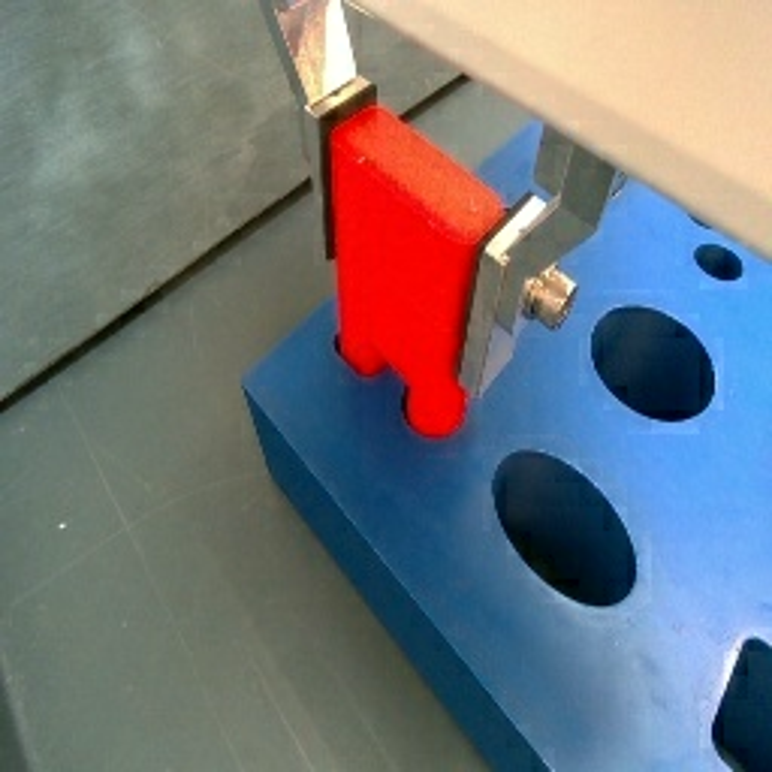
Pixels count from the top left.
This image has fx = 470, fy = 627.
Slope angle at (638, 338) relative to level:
88 deg
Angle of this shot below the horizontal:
51 deg
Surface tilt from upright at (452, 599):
85 deg
